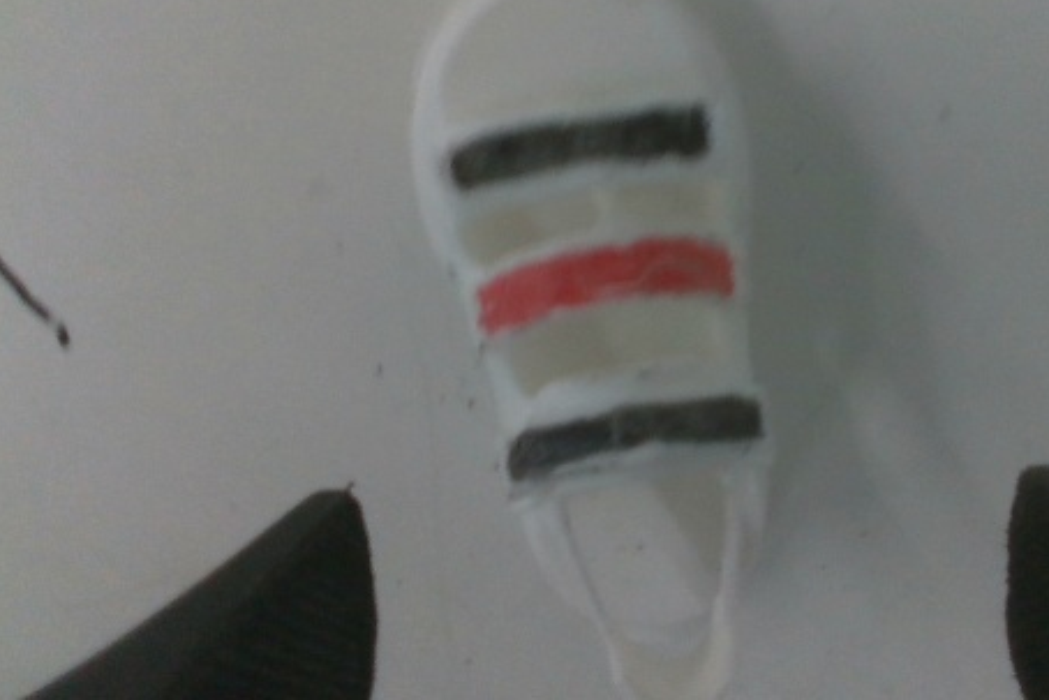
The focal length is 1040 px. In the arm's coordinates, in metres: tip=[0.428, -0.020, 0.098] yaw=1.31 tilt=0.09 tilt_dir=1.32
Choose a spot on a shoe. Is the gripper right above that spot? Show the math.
Shoe: pixel (604, 368)
Where the gripper would land: (663, 353)
Offset right in the image ~ -0.010 m
Offset up in the image ~ -0.002 m
Image right, in the arm's axes = (cos(yaw), sin(yaw)) = (cos(1.31), sin(1.31)) = (0.258, 0.966)
Image up, in the arm's axes = (-sin(yaw), cos(yaw)) = (-0.966, 0.258)
Move = offset right * image right + offset up * image up = -0.010 * (0.258, 0.966) + (-0.002) * (-0.966, 0.258) = (-0.001, -0.010) m
Target = tip + move = (0.428, -0.020) + (-0.001, -0.010) = (0.427, -0.030) m
Length of the move = sqrt((-0.001)**2 + (-0.010)**2) = 0.010 m
Lined up (within 0.02 m)? 0.010 < 0.02, so yes
